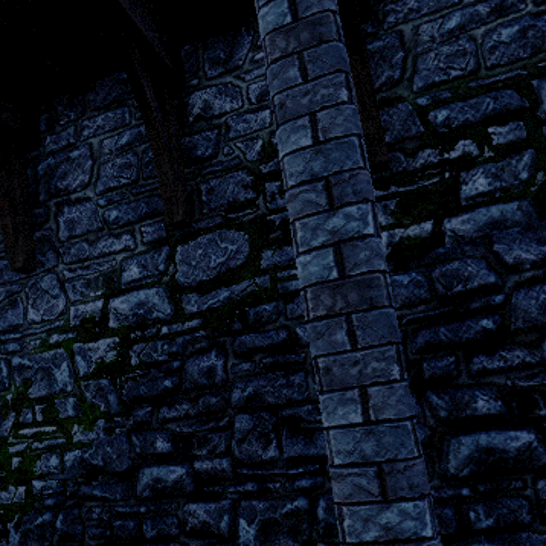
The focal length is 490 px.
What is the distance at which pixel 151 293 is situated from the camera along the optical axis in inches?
207

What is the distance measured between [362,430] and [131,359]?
374cm

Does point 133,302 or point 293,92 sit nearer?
point 293,92

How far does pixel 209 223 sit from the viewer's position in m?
5.24

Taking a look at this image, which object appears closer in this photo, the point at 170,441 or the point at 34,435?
the point at 170,441

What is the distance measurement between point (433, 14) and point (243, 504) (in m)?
4.87

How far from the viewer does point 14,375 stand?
551 cm

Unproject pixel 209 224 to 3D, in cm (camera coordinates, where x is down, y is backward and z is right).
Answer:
(-47, -524, -69)

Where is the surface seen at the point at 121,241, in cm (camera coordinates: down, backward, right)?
(-33, -549, -173)

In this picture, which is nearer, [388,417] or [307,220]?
[388,417]

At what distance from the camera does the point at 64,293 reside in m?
5.55

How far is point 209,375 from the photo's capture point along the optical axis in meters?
4.78

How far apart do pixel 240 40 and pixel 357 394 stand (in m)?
4.73

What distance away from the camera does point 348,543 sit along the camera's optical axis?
72.8 inches

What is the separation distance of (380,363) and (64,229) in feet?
15.9

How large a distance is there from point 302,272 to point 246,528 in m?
2.96

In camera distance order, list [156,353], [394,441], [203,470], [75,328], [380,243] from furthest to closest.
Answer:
[75,328] → [156,353] → [203,470] → [380,243] → [394,441]

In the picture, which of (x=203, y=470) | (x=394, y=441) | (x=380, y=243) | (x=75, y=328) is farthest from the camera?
(x=75, y=328)

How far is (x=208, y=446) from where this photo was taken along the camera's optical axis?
4.57m

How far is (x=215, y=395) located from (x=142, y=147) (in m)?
2.95

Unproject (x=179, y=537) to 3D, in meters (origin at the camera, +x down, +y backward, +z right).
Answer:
(2.56, -4.35, -0.91)

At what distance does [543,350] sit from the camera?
379cm

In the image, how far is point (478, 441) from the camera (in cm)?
365
